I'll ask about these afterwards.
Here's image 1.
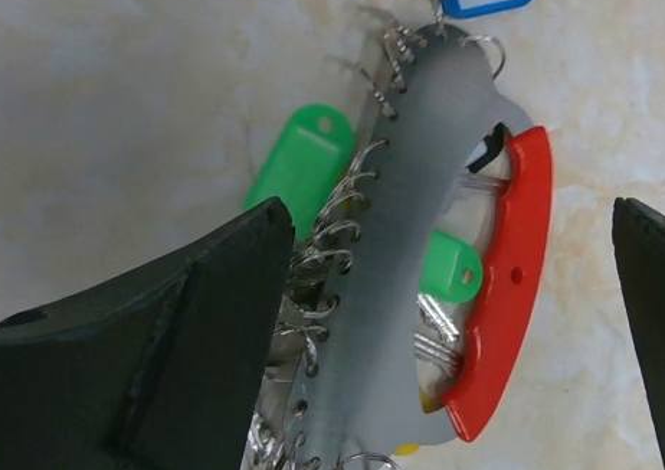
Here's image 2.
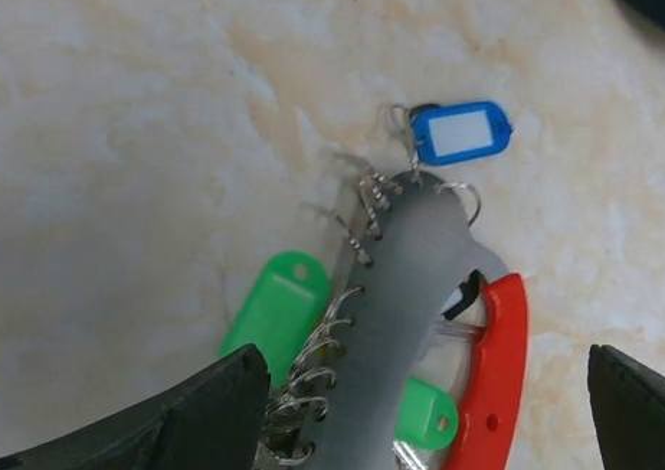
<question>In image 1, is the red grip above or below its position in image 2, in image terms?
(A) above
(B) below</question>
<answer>(A)</answer>
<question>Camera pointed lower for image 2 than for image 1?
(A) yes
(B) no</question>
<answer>(B)</answer>
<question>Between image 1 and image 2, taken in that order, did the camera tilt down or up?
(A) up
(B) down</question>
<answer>(A)</answer>
